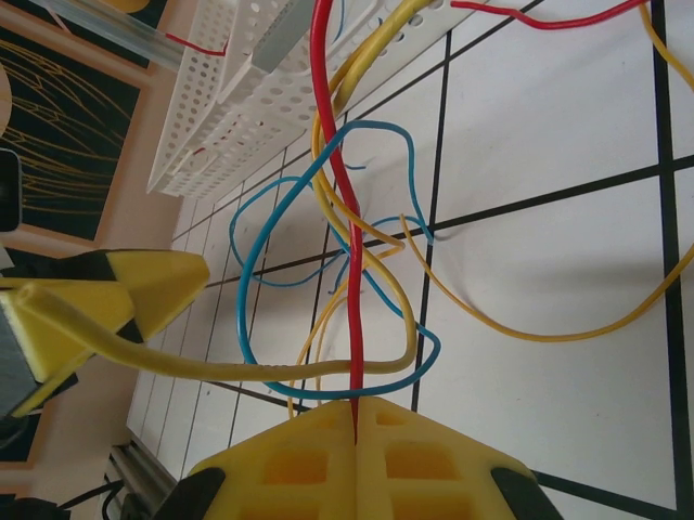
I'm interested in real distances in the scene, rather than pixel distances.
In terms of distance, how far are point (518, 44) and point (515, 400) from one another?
0.158 m

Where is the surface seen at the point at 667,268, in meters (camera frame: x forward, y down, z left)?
(0.126, 0.001, -0.095)

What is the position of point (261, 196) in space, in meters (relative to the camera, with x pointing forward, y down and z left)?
(0.422, -0.067, 0.084)

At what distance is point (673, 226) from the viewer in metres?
0.127

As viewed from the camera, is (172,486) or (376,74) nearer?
(376,74)

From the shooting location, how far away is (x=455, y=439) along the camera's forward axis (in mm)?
71

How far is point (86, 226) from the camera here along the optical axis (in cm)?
72.1

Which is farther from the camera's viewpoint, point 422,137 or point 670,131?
point 422,137

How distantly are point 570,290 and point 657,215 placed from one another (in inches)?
1.37

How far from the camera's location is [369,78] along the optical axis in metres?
0.280

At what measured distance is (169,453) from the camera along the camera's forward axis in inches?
17.75

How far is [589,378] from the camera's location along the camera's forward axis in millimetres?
135

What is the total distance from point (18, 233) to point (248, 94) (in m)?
0.590

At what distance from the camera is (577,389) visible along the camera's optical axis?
0.451 ft

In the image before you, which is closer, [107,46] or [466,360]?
[466,360]

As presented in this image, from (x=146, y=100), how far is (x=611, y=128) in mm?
854

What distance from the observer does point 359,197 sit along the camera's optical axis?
275 millimetres

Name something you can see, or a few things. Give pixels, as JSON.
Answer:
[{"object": "red cable", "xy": [344, 187]}]
